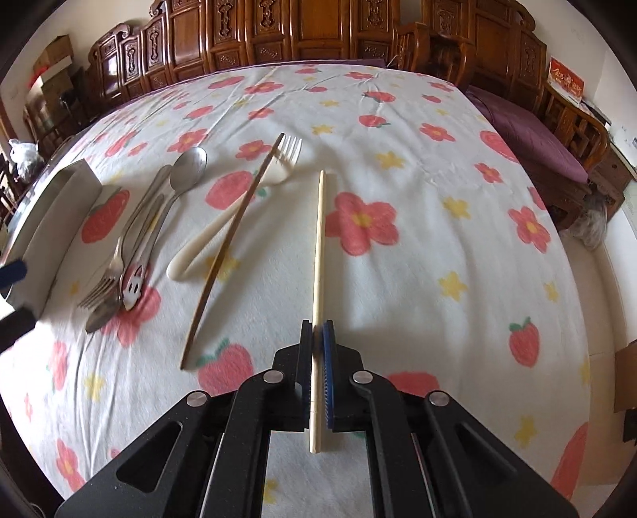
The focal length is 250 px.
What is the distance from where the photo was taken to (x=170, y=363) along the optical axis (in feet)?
0.396

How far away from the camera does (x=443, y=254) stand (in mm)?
151

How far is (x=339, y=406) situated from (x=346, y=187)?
15.8 centimetres

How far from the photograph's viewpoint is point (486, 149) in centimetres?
22.5

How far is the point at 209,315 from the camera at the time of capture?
13.6 cm

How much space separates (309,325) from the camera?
0.120 metres

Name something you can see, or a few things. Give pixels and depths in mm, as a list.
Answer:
- pale wooden chopstick (319,255): 149 mm
- flowered tablecloth (438,223): 164 mm

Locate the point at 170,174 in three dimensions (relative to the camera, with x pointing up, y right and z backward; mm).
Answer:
(93, -145, -198)

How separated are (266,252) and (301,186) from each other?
0.216 ft

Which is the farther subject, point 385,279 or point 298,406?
point 385,279

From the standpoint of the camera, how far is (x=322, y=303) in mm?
137

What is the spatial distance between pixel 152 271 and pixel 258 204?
97mm

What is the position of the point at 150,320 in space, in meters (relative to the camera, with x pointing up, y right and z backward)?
(-0.035, -0.112, -0.134)

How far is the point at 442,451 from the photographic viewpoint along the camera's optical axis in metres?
0.046

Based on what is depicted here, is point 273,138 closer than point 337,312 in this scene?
No

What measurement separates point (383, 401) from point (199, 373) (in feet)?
0.337

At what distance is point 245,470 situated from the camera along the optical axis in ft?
0.132

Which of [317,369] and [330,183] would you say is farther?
[330,183]
